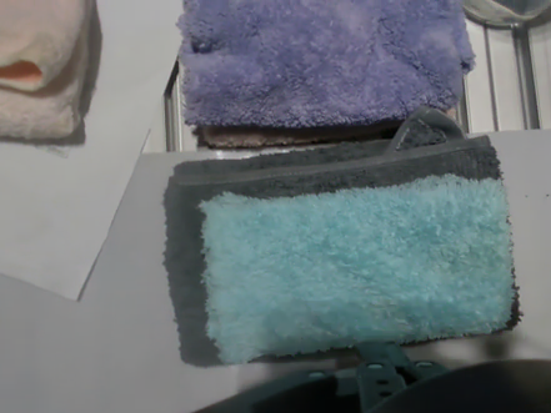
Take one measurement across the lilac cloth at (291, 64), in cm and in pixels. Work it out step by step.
Actual span ~ 15.9 cm
Edges: (181, 64), (472, 64)
Apparent span = 472 - 181 = 291 px
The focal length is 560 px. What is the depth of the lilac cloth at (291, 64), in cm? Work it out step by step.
Distance = focal length * actual span / apparent span = 560 * 15.9 / 291 = 30.6 cm
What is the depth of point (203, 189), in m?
0.292
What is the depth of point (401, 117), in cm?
31.5
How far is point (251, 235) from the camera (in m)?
0.266
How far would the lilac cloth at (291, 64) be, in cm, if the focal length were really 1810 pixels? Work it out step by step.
Distance = focal length * actual span / apparent span = 1810 * 15.9 / 291 = 98.9 cm
